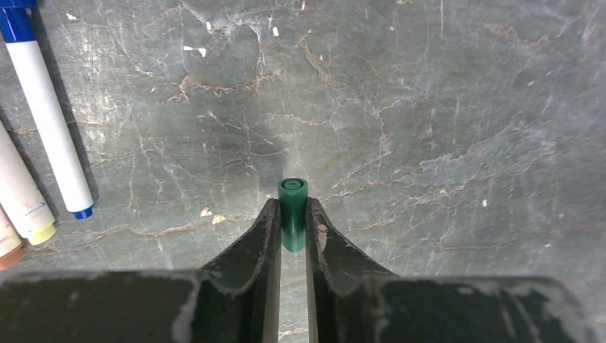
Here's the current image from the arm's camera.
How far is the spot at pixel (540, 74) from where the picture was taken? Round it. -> 8 inches.
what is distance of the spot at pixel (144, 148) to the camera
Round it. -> 6 inches.
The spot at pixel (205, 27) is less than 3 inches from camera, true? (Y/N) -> N.
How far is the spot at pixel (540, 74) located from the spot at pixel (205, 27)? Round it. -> 7 inches.
